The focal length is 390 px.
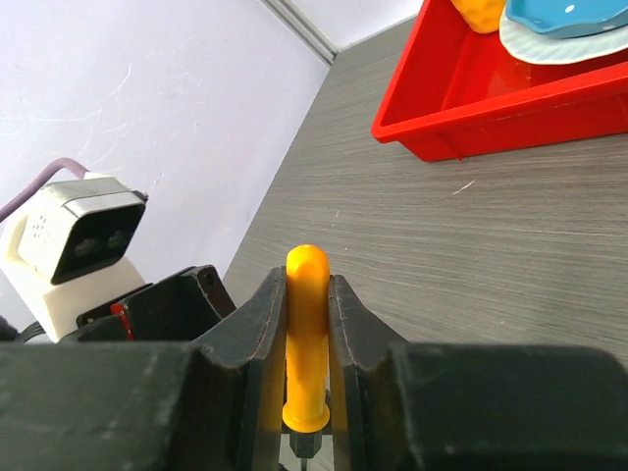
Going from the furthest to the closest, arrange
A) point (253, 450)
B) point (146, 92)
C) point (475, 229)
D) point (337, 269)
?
point (146, 92) > point (337, 269) > point (475, 229) > point (253, 450)

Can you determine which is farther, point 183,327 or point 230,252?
point 230,252

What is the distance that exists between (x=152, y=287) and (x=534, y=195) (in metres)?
0.302

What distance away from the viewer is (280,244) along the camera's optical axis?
594mm

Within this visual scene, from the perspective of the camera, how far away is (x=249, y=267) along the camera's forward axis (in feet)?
2.070

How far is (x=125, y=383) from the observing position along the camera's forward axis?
3.2cm

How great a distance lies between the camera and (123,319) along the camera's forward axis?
180 mm

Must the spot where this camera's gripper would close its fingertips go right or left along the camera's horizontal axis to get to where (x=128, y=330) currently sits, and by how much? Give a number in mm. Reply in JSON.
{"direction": "left", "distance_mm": 86}

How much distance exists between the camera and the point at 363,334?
0.283 feet

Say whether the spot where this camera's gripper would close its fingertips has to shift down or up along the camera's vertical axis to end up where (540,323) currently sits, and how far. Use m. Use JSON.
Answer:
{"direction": "down", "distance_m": 0.045}

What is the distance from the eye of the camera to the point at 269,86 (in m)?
0.769

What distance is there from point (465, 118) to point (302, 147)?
0.409 meters

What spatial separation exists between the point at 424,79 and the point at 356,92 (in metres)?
0.216

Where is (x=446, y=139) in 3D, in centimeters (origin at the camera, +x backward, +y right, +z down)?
(-36.2, 12.4, -9.0)

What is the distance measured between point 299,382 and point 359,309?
5.5 cm

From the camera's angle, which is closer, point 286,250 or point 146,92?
point 286,250

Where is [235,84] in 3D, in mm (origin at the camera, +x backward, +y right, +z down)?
(-729, -153, -286)

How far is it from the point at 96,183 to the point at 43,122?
516 millimetres

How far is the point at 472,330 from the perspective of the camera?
308 millimetres

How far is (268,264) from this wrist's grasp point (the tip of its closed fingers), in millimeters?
450

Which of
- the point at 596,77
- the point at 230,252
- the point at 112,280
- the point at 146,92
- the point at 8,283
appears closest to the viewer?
the point at 112,280

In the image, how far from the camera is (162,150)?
2.191 ft

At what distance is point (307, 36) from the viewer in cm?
79.7

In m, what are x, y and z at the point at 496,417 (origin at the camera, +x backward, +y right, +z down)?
(-0.030, 0.014, 0.015)

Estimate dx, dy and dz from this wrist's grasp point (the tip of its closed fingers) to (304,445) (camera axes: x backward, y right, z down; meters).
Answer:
(-0.004, -0.002, 0.067)

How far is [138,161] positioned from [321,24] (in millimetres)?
455

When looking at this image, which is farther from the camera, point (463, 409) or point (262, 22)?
point (262, 22)
